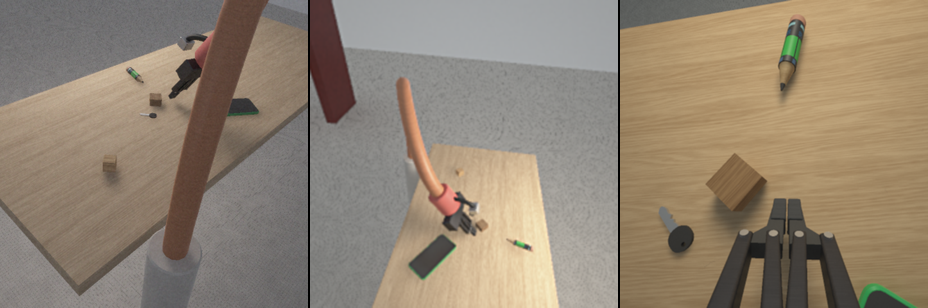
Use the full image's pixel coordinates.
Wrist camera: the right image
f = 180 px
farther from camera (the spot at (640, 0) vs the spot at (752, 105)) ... The spot at (640, 0).
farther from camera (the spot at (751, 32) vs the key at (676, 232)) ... The spot at (751, 32).
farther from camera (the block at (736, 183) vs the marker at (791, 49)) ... The marker.
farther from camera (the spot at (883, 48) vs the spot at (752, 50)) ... The spot at (752, 50).
